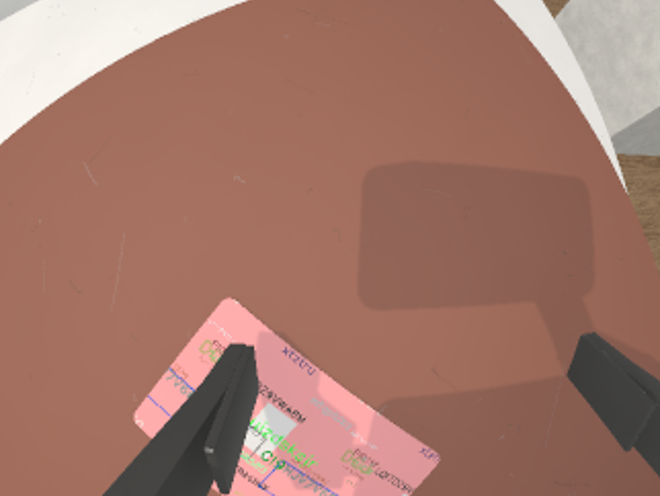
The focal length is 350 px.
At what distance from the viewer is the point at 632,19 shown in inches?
24.60

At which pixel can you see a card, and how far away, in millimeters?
(300, 439), 94 millimeters

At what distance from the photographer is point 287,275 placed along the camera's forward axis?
0.10 m

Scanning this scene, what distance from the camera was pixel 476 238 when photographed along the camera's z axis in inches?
4.28

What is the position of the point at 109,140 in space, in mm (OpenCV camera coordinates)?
(-80, -39, 105)

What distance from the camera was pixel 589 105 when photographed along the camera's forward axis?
12.8 cm

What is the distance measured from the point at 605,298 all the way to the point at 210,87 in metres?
0.17

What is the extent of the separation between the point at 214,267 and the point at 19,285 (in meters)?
0.08

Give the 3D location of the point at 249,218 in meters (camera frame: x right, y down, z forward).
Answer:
(-0.025, -0.009, 0.104)

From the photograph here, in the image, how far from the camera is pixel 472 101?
0.387 ft

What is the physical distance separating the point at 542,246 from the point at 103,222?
153mm

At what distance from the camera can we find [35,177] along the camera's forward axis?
3.97 inches

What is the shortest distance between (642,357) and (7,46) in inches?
14.25

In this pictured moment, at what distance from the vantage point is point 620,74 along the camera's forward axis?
0.76m

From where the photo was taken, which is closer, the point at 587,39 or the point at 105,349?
the point at 105,349

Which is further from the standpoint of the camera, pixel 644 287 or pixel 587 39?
pixel 587 39

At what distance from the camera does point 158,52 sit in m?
0.11
